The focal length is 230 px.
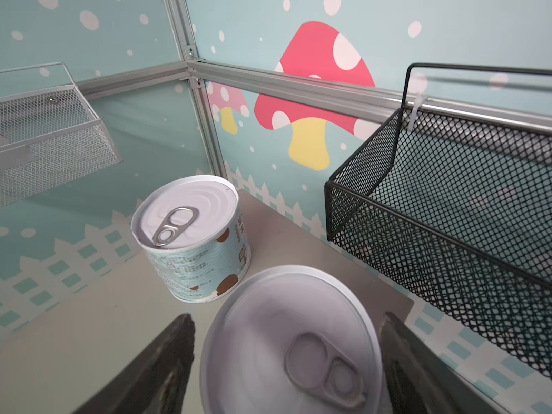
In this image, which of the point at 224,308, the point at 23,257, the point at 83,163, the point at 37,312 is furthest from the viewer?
the point at 37,312

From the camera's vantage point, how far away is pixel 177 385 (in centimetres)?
8.4

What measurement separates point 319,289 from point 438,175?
0.884 feet

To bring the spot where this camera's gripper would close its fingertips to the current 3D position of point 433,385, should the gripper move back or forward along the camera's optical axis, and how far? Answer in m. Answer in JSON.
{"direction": "back", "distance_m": 0.037}

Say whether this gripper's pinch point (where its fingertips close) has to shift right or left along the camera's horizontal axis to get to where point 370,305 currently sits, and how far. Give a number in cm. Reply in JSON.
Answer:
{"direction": "right", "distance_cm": 6.7}

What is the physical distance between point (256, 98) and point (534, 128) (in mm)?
439

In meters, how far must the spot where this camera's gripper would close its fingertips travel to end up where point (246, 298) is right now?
0.027

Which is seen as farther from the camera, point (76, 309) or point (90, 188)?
point (90, 188)

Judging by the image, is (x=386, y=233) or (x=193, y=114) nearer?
(x=386, y=233)

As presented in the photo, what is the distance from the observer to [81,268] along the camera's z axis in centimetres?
62.1

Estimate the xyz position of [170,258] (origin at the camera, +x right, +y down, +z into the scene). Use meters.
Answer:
(-0.067, 0.030, 0.152)

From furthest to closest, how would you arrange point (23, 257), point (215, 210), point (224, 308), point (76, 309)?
point (23, 257) > point (76, 309) > point (215, 210) > point (224, 308)

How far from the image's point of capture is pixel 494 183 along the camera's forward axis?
0.253 metres

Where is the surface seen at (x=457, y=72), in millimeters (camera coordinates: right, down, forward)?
(201, -139, 241)

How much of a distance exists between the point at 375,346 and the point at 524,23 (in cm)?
29.4

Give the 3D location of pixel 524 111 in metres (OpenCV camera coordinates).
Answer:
(0.239, -0.086, 0.208)

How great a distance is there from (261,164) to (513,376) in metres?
0.601

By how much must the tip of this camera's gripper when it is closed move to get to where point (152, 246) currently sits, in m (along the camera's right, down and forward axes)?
(-0.082, -0.024, 0.057)

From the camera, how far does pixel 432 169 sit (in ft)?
0.955

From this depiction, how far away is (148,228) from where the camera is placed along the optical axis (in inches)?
6.52

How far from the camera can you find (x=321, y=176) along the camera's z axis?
46.7 centimetres

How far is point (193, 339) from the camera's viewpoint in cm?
9.7

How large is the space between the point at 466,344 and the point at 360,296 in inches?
15.20

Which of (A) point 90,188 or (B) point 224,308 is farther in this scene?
(A) point 90,188

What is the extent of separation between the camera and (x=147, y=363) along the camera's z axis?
6.9 centimetres

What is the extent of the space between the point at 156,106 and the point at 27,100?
22.1 cm

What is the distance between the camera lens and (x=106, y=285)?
0.208 metres
